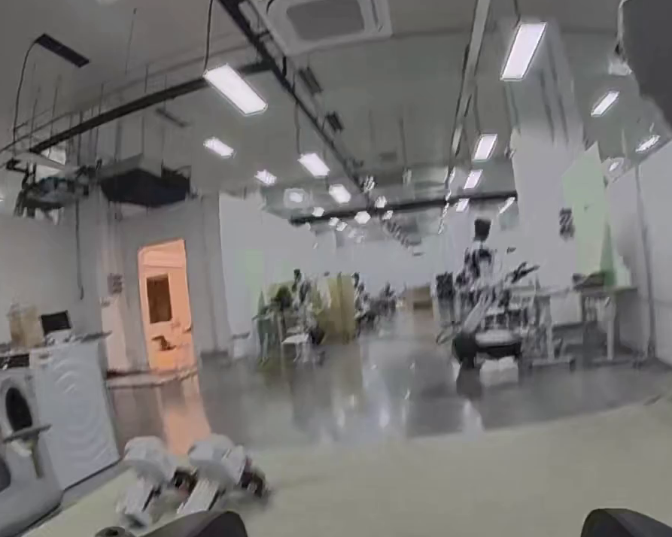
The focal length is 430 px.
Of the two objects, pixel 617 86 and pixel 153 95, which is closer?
pixel 153 95

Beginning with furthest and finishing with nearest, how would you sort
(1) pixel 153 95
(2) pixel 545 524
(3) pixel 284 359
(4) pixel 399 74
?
(4) pixel 399 74 > (3) pixel 284 359 > (1) pixel 153 95 > (2) pixel 545 524

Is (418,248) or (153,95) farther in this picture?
(418,248)

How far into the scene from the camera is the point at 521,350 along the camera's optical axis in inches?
152.73

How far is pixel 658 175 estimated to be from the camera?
2.649 m

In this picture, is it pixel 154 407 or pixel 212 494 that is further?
pixel 154 407

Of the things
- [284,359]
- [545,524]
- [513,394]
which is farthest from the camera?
[284,359]

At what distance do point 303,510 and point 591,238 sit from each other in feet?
13.415

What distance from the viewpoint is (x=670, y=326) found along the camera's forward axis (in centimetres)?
261.1

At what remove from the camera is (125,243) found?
25.031ft

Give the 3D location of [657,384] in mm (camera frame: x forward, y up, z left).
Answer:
(2423, -811, -2332)

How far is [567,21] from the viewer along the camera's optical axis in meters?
5.576

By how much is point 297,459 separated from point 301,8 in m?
3.369

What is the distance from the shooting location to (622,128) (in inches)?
250.97

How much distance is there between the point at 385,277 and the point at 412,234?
92.2cm

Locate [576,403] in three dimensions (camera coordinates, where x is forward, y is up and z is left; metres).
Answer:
(2.482, -0.908, -1.630)

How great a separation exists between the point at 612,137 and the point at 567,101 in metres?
1.537

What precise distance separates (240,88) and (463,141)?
15.136 ft

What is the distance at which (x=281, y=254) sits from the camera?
310.76 inches

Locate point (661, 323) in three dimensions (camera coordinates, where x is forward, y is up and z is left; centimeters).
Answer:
(278.6, -39.4, -265.3)

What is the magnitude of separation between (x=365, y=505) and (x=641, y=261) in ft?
11.816

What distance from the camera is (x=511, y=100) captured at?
6.061 meters

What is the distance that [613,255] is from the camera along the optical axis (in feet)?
11.218
